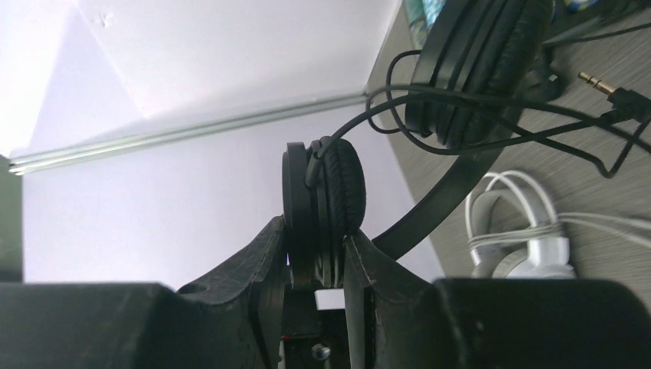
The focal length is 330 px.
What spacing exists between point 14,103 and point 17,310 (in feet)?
2.90

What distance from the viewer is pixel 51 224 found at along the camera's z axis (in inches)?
30.82

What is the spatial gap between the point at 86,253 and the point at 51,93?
0.36 metres

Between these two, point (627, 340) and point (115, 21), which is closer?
point (627, 340)

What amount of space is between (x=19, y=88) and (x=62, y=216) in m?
0.30

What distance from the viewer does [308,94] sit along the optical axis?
929mm

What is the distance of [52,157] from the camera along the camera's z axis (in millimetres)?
817

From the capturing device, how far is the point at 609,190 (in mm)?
377

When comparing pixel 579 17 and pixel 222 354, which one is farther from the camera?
pixel 579 17

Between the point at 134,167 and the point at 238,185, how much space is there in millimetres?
270

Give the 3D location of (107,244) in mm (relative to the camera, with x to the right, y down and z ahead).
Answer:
(-511, 132, 785)

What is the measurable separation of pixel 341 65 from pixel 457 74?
77.1 cm

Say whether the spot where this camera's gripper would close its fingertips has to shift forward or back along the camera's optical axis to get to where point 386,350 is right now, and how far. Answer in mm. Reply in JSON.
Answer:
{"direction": "back", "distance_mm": 91}

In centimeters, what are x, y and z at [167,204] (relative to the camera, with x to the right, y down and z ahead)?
(-38.9, 4.1, 83.8)

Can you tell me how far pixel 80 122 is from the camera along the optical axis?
0.77 m

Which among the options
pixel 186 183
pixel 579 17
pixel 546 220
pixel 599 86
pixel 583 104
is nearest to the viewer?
pixel 579 17

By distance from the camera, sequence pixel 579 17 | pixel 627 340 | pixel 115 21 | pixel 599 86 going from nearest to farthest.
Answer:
1. pixel 627 340
2. pixel 579 17
3. pixel 599 86
4. pixel 115 21

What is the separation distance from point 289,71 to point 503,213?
57.4cm

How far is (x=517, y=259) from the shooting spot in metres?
0.44

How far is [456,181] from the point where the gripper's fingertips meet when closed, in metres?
0.06

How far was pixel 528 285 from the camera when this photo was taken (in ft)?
0.11

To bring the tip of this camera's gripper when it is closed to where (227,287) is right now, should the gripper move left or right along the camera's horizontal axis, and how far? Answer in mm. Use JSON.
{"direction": "left", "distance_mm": 18}

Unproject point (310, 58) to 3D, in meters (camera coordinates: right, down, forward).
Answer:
(-0.026, -0.313, 0.795)

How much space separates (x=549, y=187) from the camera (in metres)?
0.45

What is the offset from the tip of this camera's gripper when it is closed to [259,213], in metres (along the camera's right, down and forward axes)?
(-0.159, 0.046, 0.714)

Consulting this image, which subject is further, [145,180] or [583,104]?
[145,180]

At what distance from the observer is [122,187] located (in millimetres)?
836
